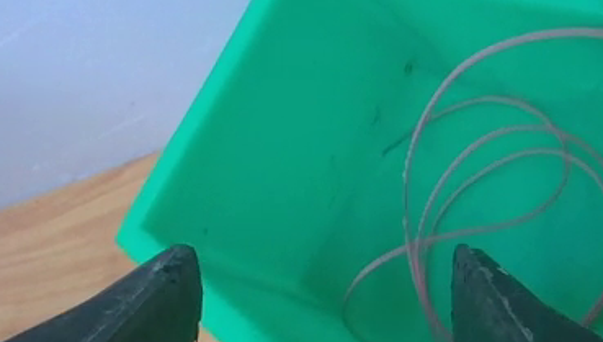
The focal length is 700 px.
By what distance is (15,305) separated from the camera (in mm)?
417

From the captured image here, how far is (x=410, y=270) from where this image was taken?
0.246 metres

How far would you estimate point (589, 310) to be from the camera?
20.1 centimetres

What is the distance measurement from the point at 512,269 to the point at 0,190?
34.4cm

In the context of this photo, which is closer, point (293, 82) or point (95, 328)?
point (95, 328)

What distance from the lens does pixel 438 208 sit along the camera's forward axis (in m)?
0.249

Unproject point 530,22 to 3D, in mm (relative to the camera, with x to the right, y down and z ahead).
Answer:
(57, -37, 171)

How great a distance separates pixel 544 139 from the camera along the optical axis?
23.1cm

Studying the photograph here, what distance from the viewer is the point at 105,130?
369 mm

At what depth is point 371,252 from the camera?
0.852 feet

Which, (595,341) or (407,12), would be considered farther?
(407,12)

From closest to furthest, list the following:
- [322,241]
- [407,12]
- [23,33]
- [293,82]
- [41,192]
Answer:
[407,12]
[293,82]
[322,241]
[23,33]
[41,192]

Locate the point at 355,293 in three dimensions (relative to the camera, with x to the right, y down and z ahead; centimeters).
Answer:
(2.0, 4.5, 25.9)

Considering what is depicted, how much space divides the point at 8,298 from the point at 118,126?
141 mm

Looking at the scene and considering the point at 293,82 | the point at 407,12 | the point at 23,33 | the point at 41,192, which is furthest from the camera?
the point at 41,192

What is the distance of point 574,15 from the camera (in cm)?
15.5

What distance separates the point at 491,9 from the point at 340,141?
0.318 feet

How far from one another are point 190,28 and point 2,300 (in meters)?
0.237

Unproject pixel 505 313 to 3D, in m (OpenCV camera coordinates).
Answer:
(0.030, 0.021, 0.099)

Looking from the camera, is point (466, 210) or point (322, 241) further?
point (322, 241)

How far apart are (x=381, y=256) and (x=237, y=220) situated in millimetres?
54

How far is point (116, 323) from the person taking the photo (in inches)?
4.00

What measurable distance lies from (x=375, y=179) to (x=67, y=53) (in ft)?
0.477
